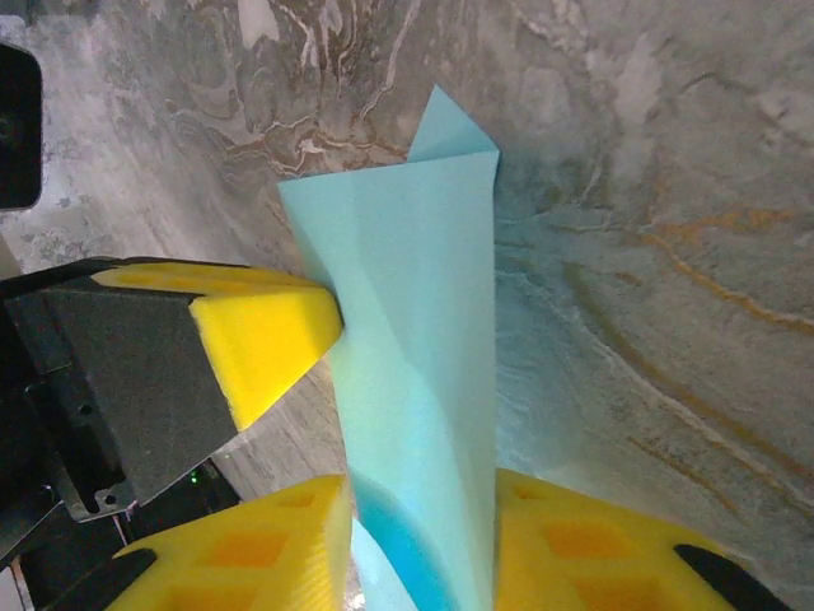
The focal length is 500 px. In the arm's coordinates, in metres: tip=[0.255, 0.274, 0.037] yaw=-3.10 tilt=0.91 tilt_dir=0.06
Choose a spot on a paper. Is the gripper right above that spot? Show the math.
Paper: at (413, 320)
Where the gripper would land: (477, 454)
Gap right in the picture: about -0.022 m
Gap up in the picture: about 0.022 m
Picture right, in the arm's axes = (cos(yaw), sin(yaw)) = (cos(-3.10), sin(-3.10)) = (-0.999, -0.042)
Picture up, in the arm's axes = (-sin(yaw), cos(yaw)) = (0.042, -0.999)
Move = gap right * picture right + gap up * picture up = -0.022 * (-0.999, -0.042) + 0.022 * (0.042, -0.999) = (0.023, -0.021) m
Goal = tip + move = (0.255, 0.274) + (0.023, -0.021) = (0.278, 0.253) m
Distance to move = sqrt(0.023^2 + (-0.021)^2) = 0.031 m
Lined up (within 0.02 m)? 0.031 >= 0.02, so no
